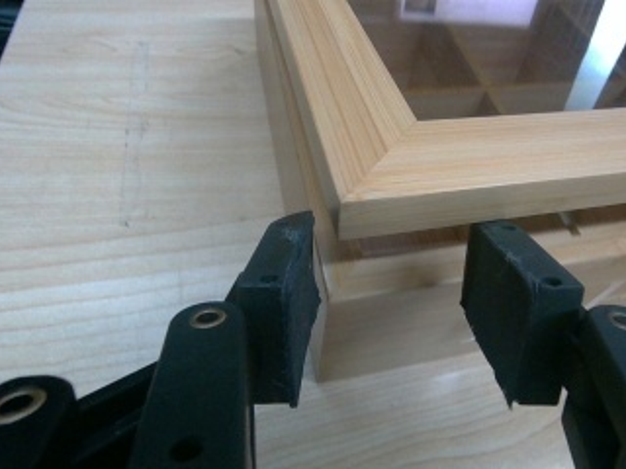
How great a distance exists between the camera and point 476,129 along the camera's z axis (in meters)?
0.098

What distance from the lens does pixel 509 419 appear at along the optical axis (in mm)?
161

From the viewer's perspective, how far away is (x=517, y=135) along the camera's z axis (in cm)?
9.7

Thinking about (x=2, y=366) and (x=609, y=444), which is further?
(x=2, y=366)

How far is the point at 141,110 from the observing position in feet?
0.840

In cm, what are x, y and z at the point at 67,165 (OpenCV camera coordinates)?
(-12.5, -3.6, 23.0)

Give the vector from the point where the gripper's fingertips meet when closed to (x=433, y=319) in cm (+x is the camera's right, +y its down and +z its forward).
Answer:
(1.6, 1.8, 1.3)

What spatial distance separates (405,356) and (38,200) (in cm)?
18.8

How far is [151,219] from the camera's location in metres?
0.212

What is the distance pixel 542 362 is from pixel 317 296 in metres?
0.050

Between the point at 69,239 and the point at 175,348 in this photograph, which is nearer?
the point at 175,348

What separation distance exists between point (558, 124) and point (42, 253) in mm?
210

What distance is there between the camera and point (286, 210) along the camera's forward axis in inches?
8.37

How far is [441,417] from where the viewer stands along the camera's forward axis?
0.531 ft

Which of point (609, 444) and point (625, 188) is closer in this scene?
point (609, 444)

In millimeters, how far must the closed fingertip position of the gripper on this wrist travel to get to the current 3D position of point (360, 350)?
43

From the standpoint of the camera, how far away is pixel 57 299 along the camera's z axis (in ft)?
0.614

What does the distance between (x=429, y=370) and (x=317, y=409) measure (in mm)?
48

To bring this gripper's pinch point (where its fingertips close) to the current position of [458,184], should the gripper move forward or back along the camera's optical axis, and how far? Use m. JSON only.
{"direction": "back", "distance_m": 0.025}

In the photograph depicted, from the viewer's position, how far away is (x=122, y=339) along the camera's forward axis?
7.02 inches

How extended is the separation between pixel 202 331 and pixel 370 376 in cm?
11.8

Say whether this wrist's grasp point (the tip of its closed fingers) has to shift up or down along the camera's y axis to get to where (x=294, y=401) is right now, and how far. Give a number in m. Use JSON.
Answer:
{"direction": "down", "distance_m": 0.025}

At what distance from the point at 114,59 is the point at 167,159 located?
0.324ft

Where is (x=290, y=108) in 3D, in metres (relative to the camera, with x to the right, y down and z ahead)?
(-0.008, -0.046, 0.155)

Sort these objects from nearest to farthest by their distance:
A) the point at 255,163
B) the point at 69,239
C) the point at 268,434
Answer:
the point at 268,434 → the point at 69,239 → the point at 255,163

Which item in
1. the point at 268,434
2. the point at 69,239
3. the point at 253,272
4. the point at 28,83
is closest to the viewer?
the point at 253,272

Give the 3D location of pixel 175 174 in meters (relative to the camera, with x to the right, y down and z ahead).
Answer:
(-0.071, -0.031, 0.229)
